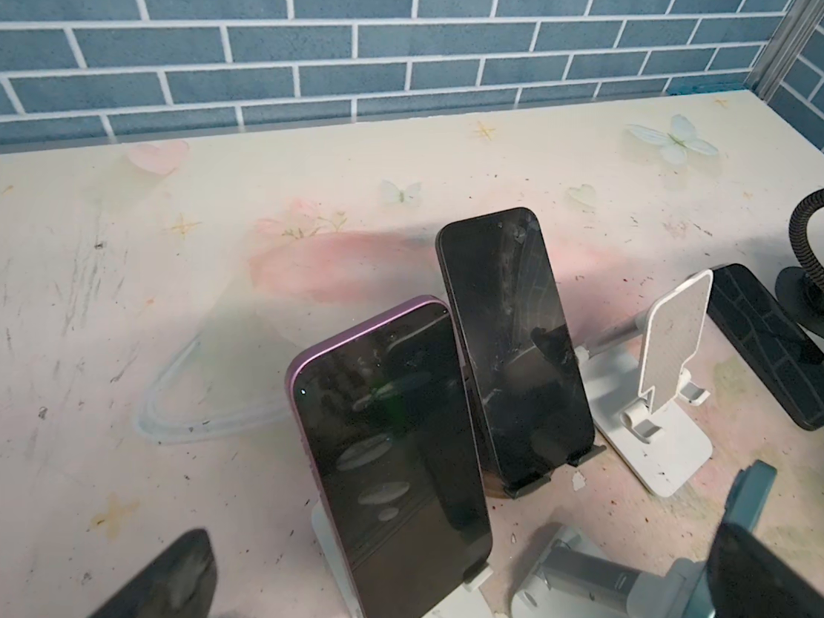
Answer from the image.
Question: Toward the purple-edged phone located at (374, 386): must the black phone located at (508, 314) shift left or right in the frame?
Answer: Left

Question: would the black phone located at (508, 314) travel farther from the camera or closer to it on its way to the purple-edged phone located at (374, 386)?
Answer: Closer

